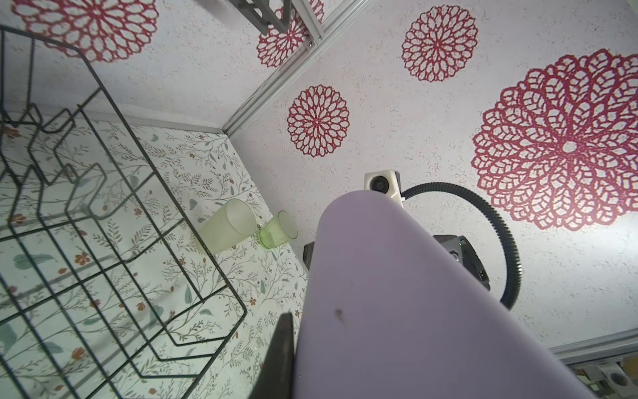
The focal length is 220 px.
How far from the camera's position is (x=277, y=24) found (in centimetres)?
36.5

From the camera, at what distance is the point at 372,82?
65.1 cm

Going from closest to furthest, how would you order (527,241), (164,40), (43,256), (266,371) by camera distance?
(266,371)
(43,256)
(164,40)
(527,241)

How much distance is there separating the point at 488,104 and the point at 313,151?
18.86 inches

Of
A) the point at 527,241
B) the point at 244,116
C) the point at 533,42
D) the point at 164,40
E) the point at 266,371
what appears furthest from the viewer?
the point at 244,116

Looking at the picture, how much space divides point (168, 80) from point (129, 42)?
0.117 meters

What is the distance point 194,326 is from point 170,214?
0.671ft

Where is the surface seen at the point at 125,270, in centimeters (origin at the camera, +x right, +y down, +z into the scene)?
(-26.5, 10.3, 34.1)

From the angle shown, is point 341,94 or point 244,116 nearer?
point 341,94

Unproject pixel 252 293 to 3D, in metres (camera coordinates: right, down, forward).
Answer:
(-0.112, 0.210, 0.523)

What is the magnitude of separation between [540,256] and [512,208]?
13.4cm

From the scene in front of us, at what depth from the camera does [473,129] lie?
586mm

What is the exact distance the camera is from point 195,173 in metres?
0.565

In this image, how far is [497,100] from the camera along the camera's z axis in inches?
22.02

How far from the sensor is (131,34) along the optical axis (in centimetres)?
38.1

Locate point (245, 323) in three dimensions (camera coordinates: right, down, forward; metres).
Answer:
(-0.115, 0.248, 0.470)

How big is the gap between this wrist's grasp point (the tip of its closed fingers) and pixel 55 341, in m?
0.339

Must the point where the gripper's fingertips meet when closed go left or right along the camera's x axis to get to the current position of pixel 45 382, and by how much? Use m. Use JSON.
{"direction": "left", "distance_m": 0.269}

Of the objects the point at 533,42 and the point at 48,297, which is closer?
the point at 48,297

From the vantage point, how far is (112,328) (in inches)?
11.82

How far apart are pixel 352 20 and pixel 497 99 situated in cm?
43.3

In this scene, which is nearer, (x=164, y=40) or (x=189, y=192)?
(x=164, y=40)

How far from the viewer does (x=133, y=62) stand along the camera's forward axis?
1.391 ft

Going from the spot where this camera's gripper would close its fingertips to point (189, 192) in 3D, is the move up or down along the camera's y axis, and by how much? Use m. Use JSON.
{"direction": "up", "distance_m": 0.062}

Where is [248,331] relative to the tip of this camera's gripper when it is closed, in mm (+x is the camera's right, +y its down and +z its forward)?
(-106, 211, 373)

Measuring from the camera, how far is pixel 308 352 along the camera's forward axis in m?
0.065

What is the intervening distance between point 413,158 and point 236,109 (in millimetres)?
591
